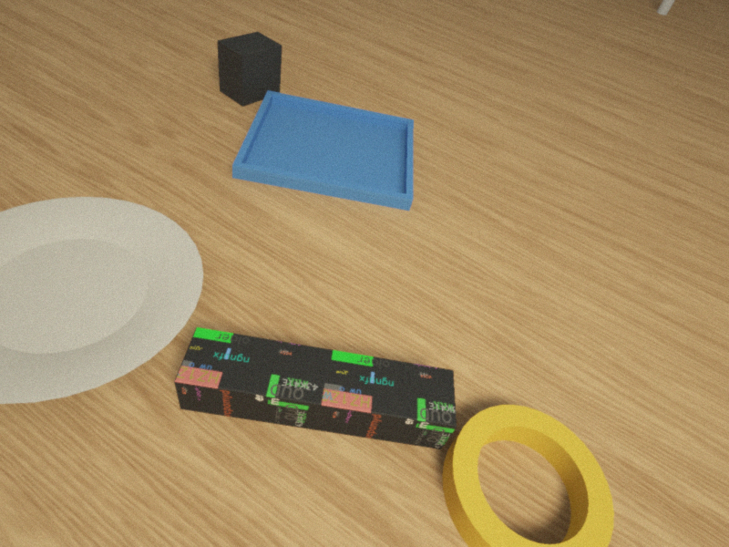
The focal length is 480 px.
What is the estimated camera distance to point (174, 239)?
0.42 m

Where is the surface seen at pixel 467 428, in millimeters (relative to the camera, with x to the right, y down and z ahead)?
(73, 109, 334)

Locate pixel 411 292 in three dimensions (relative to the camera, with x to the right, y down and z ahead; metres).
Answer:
(0.044, 0.018, 0.446)

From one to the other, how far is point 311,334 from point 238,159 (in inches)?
8.96

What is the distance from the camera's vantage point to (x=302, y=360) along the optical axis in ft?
1.08

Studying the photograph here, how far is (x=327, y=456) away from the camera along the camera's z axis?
12.91 inches

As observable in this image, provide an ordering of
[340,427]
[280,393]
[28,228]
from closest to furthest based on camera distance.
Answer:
[280,393]
[340,427]
[28,228]

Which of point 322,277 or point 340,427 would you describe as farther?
point 322,277

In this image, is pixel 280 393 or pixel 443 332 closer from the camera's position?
pixel 280 393

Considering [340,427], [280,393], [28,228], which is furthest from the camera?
[28,228]

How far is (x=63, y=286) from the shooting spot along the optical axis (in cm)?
37.9

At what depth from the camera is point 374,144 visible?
0.60m

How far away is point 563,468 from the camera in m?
0.34

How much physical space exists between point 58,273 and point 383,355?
0.896 ft

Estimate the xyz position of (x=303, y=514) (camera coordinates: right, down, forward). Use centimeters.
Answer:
(-3.8, 15.2, 30.0)

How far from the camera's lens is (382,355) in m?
0.39

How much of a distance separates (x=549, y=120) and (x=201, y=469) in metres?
0.70

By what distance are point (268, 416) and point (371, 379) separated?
75 mm

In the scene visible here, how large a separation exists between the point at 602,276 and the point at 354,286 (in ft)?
0.90

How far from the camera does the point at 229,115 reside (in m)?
0.60

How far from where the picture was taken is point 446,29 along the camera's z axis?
947 millimetres

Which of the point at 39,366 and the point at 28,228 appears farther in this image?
the point at 28,228

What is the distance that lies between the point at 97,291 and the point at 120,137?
22.9cm
